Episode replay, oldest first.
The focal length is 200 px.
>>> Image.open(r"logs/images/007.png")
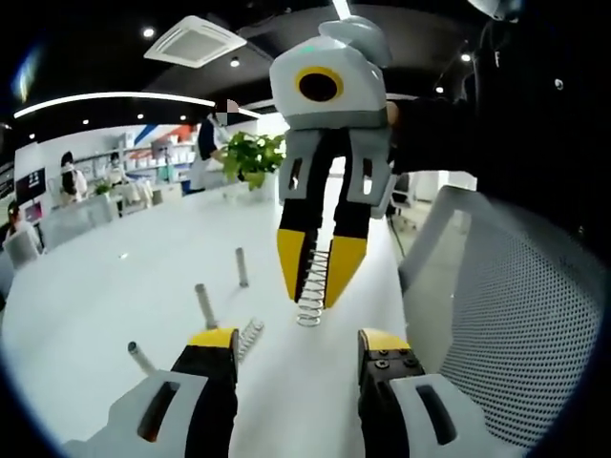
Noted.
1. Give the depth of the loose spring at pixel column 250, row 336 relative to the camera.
7.5 inches
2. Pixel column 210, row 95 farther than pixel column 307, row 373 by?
121.9 inches
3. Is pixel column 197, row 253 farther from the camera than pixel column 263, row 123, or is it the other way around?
Pixel column 263, row 123
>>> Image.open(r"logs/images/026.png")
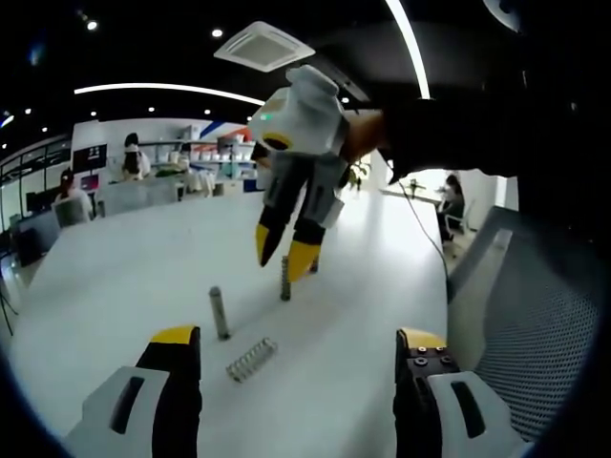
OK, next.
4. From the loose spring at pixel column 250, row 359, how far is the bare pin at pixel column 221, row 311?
2.0 inches
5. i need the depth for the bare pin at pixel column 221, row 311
6.4 inches
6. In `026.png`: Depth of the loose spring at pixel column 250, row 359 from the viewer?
6.0 inches
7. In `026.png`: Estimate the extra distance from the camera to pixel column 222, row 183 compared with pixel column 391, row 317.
102.9 inches
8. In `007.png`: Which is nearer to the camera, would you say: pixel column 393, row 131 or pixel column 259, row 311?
Pixel column 393, row 131
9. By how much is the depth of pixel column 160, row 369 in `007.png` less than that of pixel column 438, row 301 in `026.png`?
4.5 inches
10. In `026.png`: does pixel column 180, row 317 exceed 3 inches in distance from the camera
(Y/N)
Y
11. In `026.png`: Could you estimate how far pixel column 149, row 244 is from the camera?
15.1 inches
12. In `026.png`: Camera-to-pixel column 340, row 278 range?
12.2 inches
